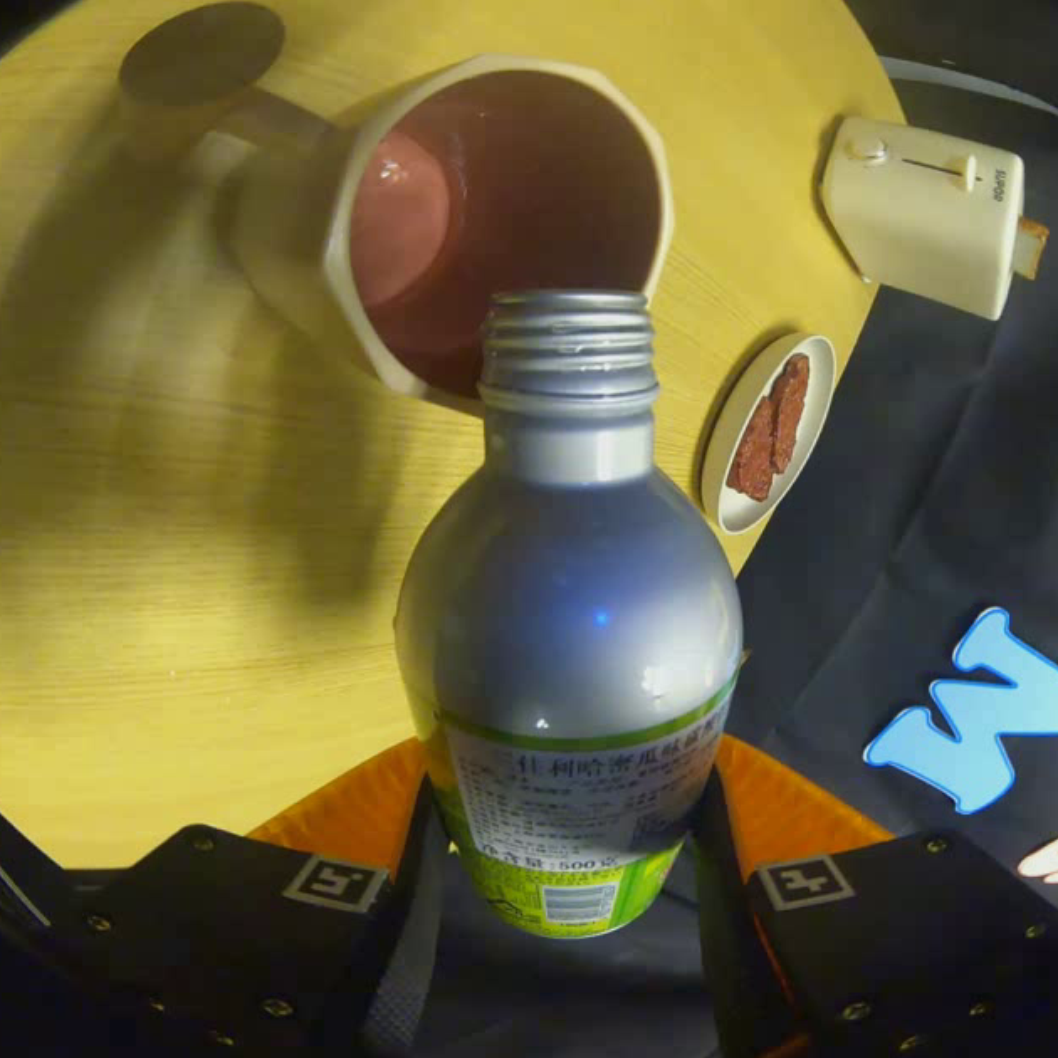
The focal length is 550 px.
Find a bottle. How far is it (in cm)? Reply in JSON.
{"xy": [570, 597], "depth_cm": 7.6}
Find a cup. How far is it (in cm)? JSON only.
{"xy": [497, 219], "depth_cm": 14.9}
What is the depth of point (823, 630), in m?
0.68
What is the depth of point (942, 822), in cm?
54.8
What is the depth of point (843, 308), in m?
0.46
